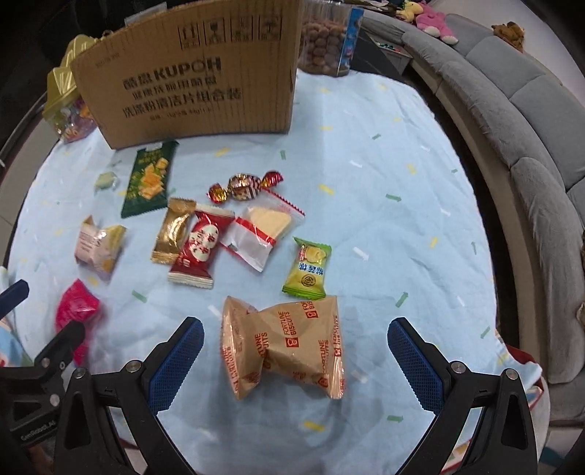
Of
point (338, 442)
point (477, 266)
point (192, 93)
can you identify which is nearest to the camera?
point (338, 442)

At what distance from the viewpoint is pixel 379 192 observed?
0.645ft

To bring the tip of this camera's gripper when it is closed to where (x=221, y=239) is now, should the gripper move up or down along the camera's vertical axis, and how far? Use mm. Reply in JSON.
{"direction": "up", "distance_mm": 46}

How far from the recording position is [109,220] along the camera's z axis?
0.548 feet

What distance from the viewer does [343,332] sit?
0.150 meters

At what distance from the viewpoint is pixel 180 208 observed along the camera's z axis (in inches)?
6.64

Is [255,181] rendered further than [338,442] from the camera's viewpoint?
Yes

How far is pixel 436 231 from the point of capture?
0.611 ft

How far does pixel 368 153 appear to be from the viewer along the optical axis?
8.52 inches

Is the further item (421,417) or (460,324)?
(460,324)

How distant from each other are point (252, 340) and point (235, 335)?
1.6 centimetres

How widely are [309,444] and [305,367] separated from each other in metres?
0.077

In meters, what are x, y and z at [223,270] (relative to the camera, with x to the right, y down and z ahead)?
(-0.054, 0.014, 0.160)

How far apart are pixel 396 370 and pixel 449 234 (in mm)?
140

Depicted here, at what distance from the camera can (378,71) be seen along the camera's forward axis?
335 millimetres

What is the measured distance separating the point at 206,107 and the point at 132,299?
0.186 metres

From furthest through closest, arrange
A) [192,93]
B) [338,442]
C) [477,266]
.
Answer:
[477,266] → [192,93] → [338,442]

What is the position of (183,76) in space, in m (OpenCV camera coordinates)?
(-0.098, -0.153, 0.134)

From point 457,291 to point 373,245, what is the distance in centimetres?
9.4

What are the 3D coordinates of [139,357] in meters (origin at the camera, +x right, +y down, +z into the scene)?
(-0.120, 0.081, 0.128)

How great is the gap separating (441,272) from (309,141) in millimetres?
182

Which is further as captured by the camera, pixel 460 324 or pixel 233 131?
pixel 233 131

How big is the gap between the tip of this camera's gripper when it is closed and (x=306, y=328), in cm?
1.2

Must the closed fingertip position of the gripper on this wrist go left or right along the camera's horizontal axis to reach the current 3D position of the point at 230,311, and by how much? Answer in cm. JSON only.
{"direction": "left", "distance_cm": 4.2}

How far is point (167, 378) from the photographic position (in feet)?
0.218

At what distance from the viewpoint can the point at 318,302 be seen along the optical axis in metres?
0.142

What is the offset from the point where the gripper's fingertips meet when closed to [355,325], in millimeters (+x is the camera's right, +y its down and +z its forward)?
(42, 16, 23)
